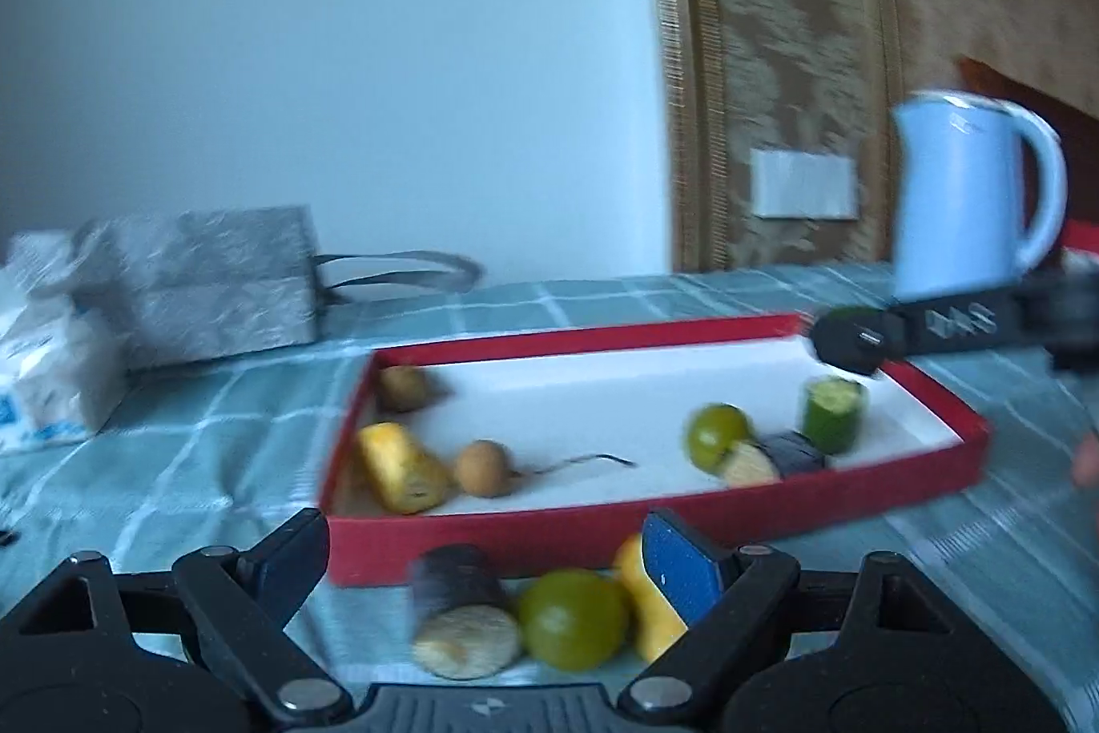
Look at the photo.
Suppose the blue kettle gets packed so it sits right over the small brown fruit located at x=482, y=468. In the photo, does the blue kettle move right or left?
Left.
Suppose the small brown fruit located at x=482, y=468 got nudged directly toward the blue kettle. Would it move to the right or left in the image?
Right.
Would it be accurate to say the small brown fruit located at x=482, y=468 is farther from the camera than the blue kettle?
No.
To stretch a string straight from the camera to one object, which needs the shorter string, the small brown fruit located at x=482, y=468 or the blue kettle?
The small brown fruit.
